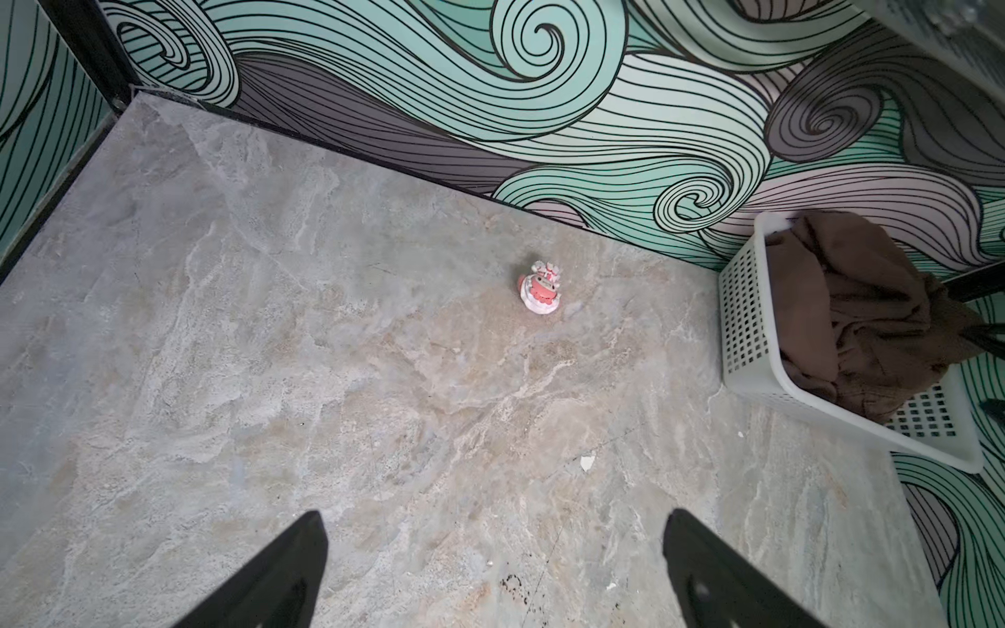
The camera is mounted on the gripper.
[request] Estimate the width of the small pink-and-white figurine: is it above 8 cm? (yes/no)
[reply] No
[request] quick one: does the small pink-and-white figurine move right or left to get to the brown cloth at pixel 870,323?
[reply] Right
